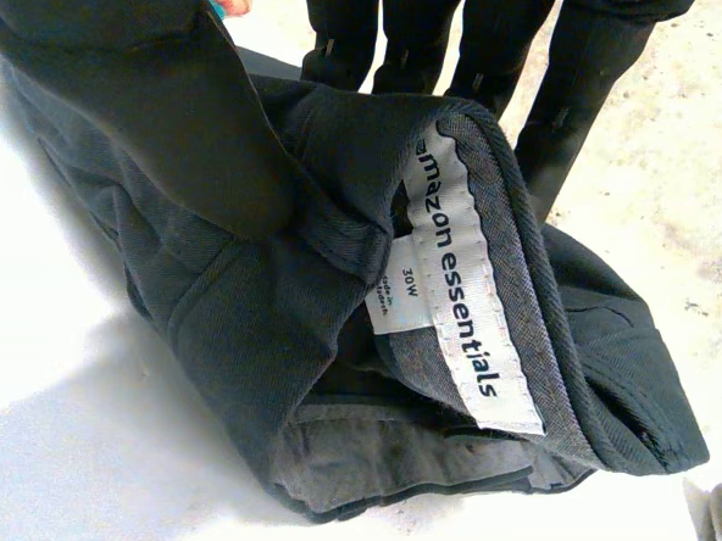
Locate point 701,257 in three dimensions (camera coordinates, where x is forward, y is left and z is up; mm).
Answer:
(611, -432, 16)

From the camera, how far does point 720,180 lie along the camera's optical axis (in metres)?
0.589

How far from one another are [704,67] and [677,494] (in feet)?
1.602

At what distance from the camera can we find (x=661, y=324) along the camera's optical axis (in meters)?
0.643

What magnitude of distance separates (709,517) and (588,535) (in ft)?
0.711

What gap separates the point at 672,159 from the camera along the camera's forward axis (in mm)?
606

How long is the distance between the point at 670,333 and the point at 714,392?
3.64 inches

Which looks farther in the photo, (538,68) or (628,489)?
(538,68)

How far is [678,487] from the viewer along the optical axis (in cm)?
40.8

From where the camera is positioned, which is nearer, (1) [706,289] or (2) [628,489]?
(2) [628,489]

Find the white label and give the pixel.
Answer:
[465,301]

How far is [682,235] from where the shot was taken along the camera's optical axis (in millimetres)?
616

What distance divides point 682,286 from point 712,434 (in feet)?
0.659

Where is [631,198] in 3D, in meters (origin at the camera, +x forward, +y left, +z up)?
(0.633, -0.355, 0.096)

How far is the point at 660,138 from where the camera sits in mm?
607

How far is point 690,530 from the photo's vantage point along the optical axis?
36.0 centimetres

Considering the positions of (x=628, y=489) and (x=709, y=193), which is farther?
(x=709, y=193)

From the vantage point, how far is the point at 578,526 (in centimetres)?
26.8
